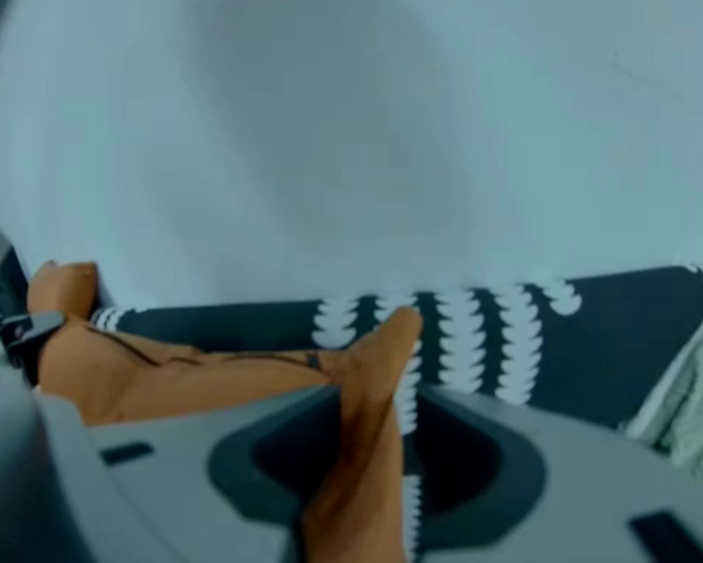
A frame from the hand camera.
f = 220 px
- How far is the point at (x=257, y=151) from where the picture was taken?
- 0.215 m
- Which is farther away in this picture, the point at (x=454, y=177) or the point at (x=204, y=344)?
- the point at (x=204, y=344)
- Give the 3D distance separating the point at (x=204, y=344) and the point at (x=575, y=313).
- 0.469 m
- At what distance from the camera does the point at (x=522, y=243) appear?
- 0.211 m
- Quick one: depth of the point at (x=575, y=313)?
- 0.184 m
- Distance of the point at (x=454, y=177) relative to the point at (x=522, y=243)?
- 0.113 m
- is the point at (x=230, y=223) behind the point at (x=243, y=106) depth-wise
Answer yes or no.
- yes
